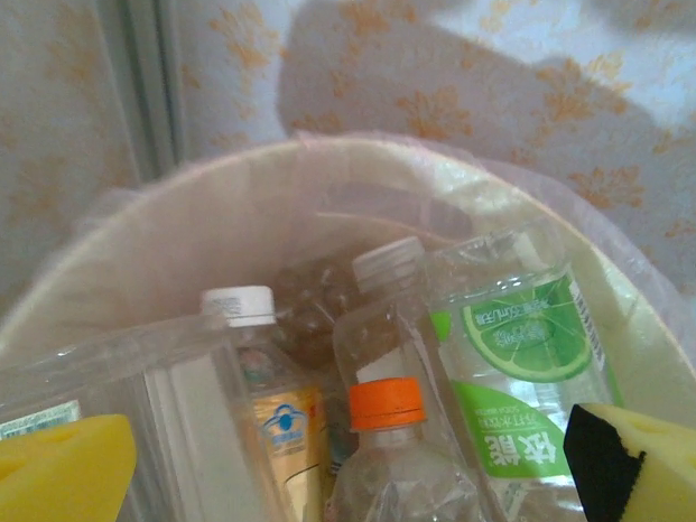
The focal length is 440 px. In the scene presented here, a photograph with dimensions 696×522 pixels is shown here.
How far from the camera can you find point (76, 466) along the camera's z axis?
77 mm

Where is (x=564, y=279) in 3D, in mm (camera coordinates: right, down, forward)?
(82, 7, 168)

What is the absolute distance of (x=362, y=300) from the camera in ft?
0.777

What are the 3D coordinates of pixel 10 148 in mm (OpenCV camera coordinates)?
(-196, -65, 251)

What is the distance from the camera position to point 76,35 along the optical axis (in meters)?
0.267

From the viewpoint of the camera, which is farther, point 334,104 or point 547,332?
point 334,104

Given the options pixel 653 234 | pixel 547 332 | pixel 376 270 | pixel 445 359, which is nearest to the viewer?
pixel 547 332

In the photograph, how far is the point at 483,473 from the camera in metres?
0.181

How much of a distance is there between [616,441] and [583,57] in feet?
0.834

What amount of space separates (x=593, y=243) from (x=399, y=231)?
0.091 meters

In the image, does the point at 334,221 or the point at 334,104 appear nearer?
the point at 334,221

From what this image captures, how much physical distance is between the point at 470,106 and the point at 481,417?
0.708ft

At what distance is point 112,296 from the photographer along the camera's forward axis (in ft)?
0.521

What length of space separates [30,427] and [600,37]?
31.5 centimetres

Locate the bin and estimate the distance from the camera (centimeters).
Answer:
(157, 227), 16.5 centimeters

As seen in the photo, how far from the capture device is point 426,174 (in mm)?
202

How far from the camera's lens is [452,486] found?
0.166m

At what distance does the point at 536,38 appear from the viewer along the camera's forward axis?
0.842 ft
